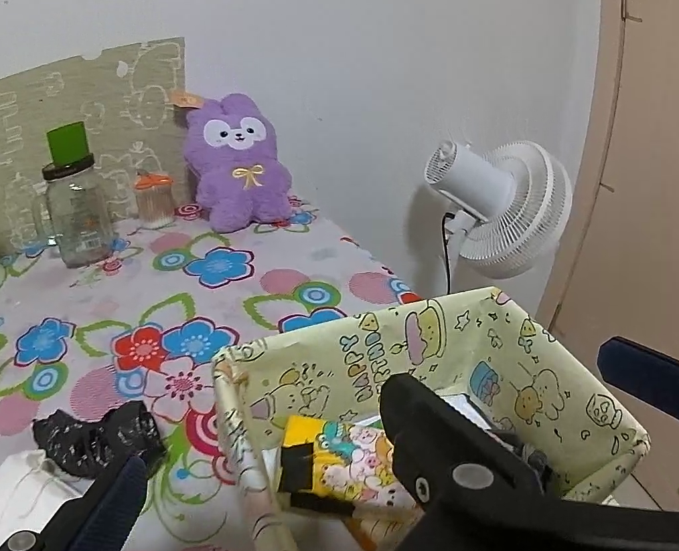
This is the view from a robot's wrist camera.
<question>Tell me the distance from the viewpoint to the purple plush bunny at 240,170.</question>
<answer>Approximately 54.1 centimetres.</answer>
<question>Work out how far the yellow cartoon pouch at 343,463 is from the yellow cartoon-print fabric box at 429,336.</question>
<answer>Approximately 10.0 centimetres.</answer>
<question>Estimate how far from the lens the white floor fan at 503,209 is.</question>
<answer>Approximately 72.5 centimetres.</answer>
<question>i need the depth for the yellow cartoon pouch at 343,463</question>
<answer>Approximately 19.8 centimetres.</answer>
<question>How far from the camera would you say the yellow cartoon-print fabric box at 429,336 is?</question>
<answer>Approximately 25.7 centimetres.</answer>
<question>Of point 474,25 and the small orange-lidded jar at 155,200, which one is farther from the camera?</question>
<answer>Point 474,25.</answer>
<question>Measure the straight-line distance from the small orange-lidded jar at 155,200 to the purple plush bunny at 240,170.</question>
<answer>Approximately 13.2 centimetres.</answer>
